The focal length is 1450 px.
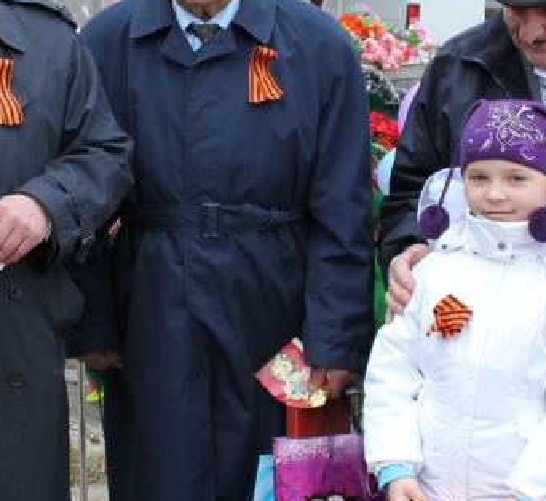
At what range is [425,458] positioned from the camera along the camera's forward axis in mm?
2813

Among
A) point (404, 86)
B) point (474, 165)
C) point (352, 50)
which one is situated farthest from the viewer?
point (404, 86)

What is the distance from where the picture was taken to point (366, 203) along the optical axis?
323cm

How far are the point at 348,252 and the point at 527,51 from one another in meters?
0.57

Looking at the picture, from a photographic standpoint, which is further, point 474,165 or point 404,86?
point 404,86

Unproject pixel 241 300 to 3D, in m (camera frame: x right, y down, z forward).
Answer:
(-0.07, 0.11, 3.16)

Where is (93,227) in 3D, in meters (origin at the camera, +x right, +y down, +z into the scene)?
(-0.36, -0.05, 2.89)

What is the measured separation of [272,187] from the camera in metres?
3.17

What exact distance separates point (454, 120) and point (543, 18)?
12.3 inches

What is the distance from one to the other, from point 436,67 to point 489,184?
49 centimetres

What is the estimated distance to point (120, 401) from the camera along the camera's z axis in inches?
130

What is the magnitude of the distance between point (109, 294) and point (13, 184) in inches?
17.8

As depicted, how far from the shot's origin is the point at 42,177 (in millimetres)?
2887

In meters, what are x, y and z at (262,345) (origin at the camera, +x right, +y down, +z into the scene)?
(-0.02, 0.21, 3.20)

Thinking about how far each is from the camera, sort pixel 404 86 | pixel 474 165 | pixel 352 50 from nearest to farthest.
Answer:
pixel 474 165 < pixel 352 50 < pixel 404 86

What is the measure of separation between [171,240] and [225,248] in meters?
0.12

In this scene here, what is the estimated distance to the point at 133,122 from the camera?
322 cm

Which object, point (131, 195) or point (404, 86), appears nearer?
point (131, 195)

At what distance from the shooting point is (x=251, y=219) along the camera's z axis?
3.17 meters

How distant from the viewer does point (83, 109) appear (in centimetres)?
302

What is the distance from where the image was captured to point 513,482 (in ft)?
8.90

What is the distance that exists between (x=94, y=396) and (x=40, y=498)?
137 centimetres

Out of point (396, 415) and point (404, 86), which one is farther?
point (404, 86)
